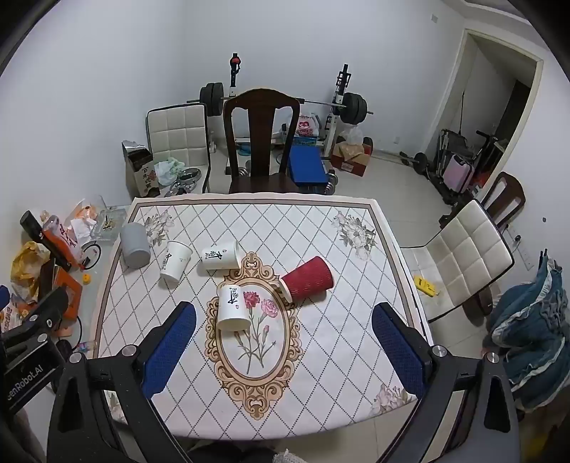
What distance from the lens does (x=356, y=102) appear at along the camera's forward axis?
5.328ft

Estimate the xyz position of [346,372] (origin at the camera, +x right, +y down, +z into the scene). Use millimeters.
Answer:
(144, 295, 419)

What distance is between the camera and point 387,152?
2533mm

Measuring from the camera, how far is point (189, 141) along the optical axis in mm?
1199

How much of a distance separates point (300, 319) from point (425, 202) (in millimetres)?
2358

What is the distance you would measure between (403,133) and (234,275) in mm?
2874

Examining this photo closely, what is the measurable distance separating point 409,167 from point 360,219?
2569 millimetres

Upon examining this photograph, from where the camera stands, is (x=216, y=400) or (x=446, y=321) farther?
(x=446, y=321)

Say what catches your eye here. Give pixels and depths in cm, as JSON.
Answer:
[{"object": "white padded chair", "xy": [463, 256], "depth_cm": 82.4}, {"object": "dark wooden chair", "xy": [262, 142], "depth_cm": 117.2}, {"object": "grey mug", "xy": [134, 245], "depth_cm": 47.3}, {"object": "patterned tablecloth", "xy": [320, 356], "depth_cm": 44.1}, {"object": "red ribbed paper cup", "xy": [309, 278], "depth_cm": 48.3}]

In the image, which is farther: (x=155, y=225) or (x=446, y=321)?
(x=446, y=321)

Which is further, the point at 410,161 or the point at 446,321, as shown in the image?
the point at 410,161

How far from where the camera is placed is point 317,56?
154.7 cm

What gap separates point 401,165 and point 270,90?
2.308 m

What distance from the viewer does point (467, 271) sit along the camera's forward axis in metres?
0.792

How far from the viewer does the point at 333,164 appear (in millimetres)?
2179

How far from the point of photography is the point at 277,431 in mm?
327

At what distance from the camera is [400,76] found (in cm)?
166.8

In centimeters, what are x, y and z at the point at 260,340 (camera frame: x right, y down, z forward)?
(-4.9, 21.8, 45.3)
